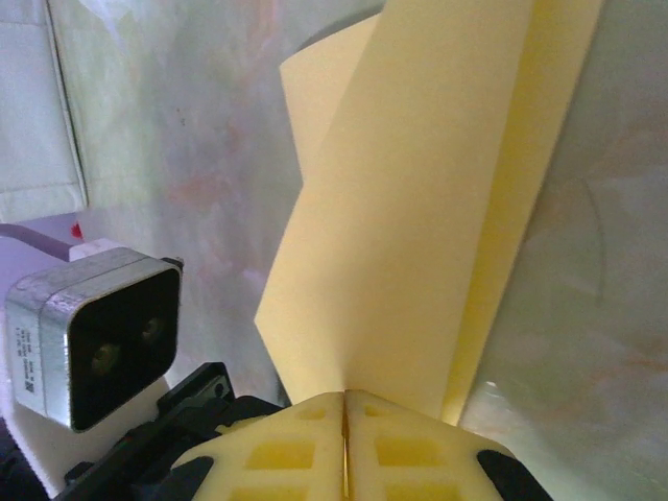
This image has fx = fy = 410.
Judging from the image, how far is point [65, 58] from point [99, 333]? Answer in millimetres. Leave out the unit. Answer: 384
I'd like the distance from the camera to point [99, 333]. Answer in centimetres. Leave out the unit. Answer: 10.8
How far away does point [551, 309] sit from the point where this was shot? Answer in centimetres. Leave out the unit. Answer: 7.6
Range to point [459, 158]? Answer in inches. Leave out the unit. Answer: 3.2
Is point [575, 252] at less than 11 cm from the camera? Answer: yes
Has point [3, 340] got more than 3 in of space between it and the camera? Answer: yes
